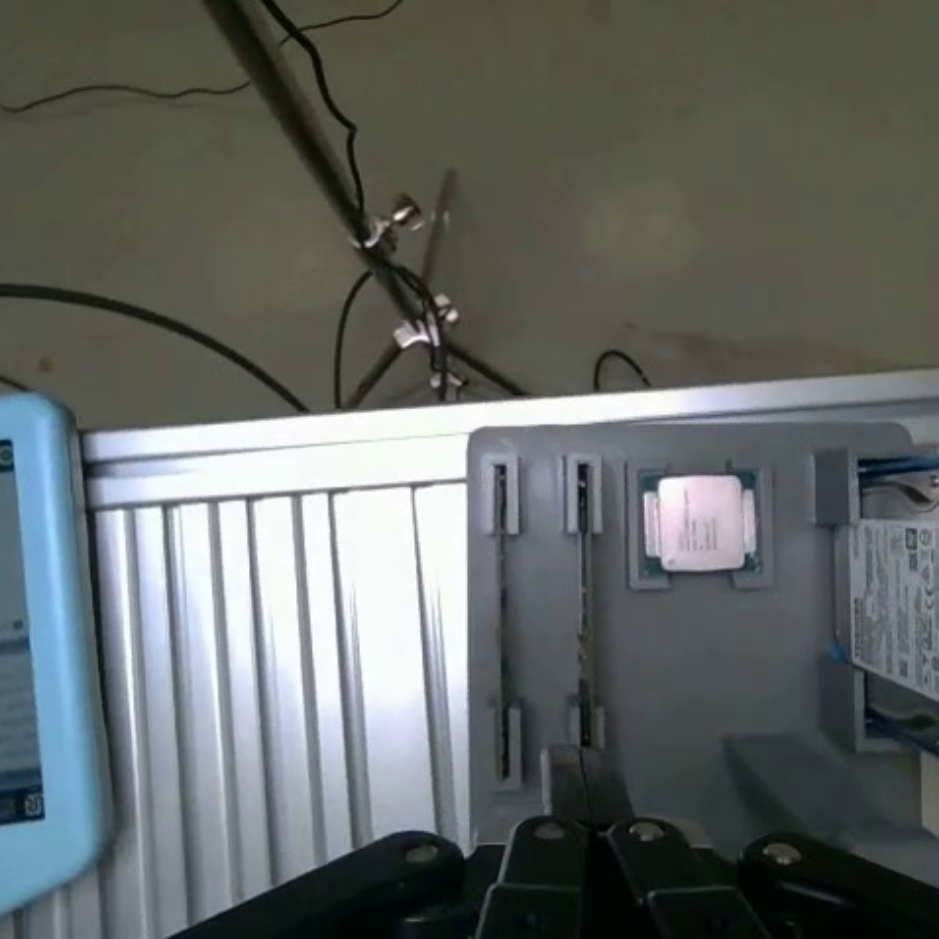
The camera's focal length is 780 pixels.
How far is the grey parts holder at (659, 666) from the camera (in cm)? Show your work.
True size ≈ 16.7 cm
Edges: (470, 638), (832, 634)
Size in pixels = sqrt((832 - 470)^2 + (638 - 634)^2) = 362 px
Distance from the camera = focal length * true size / size in pixels = 780 * 16.7 / 362 = 36.0 cm
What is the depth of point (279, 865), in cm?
35.6
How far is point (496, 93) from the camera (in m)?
1.235
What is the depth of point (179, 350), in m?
1.203
